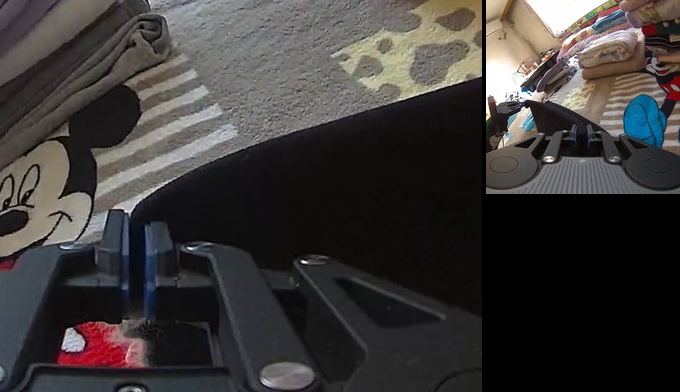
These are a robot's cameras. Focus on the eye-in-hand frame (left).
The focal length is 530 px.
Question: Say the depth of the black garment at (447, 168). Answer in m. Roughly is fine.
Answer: 0.15 meters

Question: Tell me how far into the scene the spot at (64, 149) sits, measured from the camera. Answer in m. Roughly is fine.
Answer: 0.34 meters

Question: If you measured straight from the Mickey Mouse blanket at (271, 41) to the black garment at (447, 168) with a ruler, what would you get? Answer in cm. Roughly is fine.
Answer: 23 centimeters

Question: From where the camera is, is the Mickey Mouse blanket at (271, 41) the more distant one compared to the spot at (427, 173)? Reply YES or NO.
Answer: YES

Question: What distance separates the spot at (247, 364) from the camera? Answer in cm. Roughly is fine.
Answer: 7 centimeters

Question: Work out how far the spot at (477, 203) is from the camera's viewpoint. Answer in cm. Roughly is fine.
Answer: 16 centimeters

